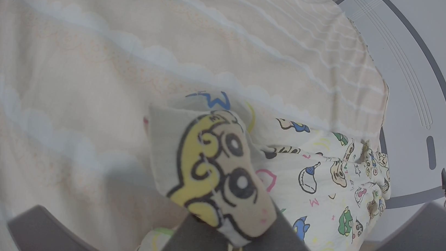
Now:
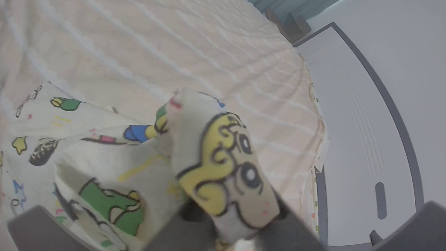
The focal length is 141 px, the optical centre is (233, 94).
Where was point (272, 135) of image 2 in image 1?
[361, 99]
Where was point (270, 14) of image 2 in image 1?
out of view
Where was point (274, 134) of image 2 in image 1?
[362, 97]
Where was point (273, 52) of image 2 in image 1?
[333, 17]
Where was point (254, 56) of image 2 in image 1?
[324, 23]
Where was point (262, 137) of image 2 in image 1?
[357, 101]
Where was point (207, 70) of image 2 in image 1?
[313, 42]
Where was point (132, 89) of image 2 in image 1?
[289, 71]
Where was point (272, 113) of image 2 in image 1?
[356, 78]
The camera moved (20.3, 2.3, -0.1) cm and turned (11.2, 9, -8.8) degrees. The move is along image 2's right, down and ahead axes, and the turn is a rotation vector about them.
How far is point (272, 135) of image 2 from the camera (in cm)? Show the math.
In image 1: (361, 99)
Lens distortion: too large to triangulate
Depth by eye ≈ 36.4 cm
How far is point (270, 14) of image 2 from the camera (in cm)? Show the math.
In image 1: out of view, so can't triangulate
Depth by eye ≈ 127.1 cm
